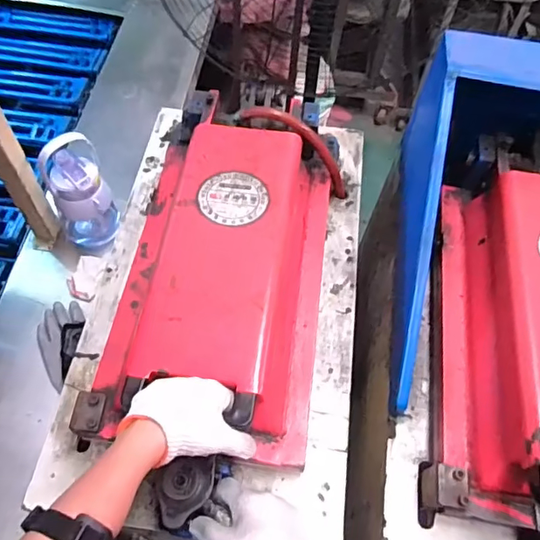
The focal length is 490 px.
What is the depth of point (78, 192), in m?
0.857
